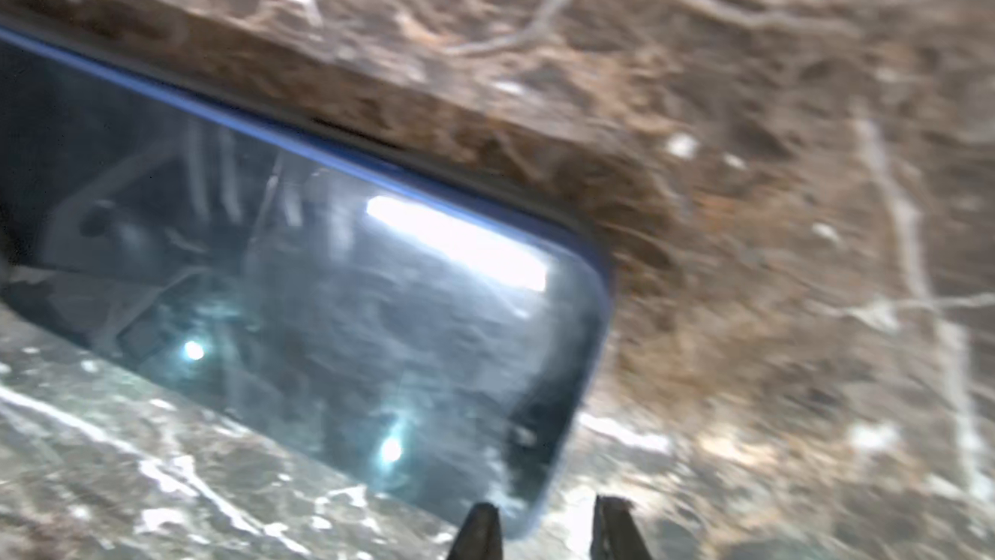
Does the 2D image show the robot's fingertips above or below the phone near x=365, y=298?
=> below
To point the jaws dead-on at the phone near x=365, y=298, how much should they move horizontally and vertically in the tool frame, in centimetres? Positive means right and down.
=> (-3.4, -3.5)
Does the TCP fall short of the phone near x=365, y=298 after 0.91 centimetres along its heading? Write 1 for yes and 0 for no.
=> 1
